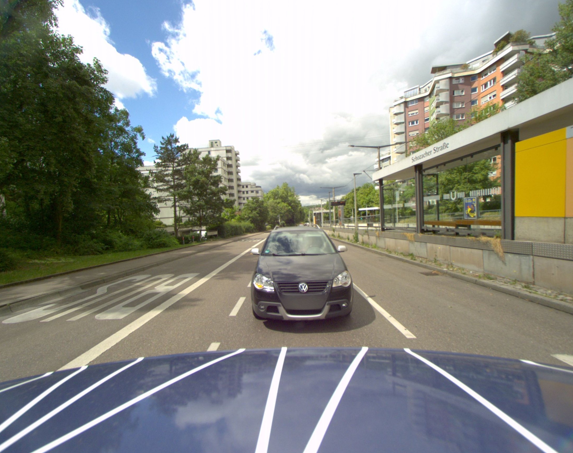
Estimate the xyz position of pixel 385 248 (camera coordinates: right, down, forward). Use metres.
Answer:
(4.94, 1.11, 11.93)

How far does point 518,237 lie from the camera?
198 inches

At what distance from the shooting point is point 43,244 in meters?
13.7

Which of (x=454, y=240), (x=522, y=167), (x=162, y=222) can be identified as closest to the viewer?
(x=522, y=167)

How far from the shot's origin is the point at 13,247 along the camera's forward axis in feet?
39.1

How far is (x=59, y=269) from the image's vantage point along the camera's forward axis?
9256mm

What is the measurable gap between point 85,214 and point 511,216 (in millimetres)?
21025

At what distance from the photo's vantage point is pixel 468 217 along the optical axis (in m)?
21.2

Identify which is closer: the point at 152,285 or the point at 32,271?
the point at 152,285

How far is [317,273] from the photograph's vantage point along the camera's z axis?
3741 mm

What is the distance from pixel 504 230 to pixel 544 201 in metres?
1.02

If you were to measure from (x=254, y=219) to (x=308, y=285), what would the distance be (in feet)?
152

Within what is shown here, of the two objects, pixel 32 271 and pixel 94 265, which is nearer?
pixel 32 271

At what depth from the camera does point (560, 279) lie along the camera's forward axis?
428cm

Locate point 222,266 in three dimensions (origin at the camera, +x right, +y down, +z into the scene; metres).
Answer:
(-2.70, 1.69, 10.04)

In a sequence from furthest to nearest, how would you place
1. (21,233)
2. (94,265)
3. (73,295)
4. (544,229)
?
(21,233) → (94,265) → (73,295) → (544,229)

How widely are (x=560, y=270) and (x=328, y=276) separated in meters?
4.26

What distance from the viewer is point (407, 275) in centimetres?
726

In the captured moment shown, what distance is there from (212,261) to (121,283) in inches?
165

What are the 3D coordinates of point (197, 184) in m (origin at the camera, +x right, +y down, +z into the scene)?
(-9.01, -4.24, 24.18)

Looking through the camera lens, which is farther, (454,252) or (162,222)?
(162,222)

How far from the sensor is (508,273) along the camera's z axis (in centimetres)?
527

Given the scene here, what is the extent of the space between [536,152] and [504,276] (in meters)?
2.65
